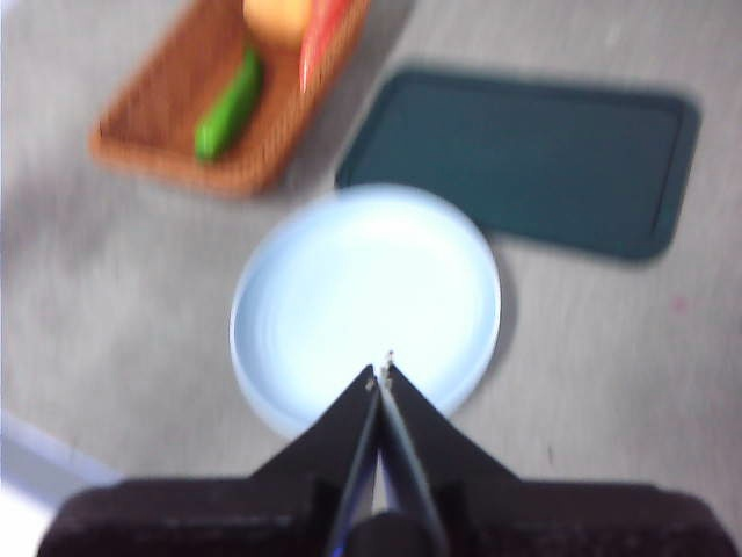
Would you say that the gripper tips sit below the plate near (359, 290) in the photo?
Yes.

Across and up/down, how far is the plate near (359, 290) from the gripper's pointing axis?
16 millimetres left, 86 millimetres down.

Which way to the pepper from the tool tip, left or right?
Left.

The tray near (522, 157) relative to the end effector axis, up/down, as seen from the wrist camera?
8 millimetres up.

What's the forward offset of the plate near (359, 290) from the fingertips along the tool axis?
274 millimetres.

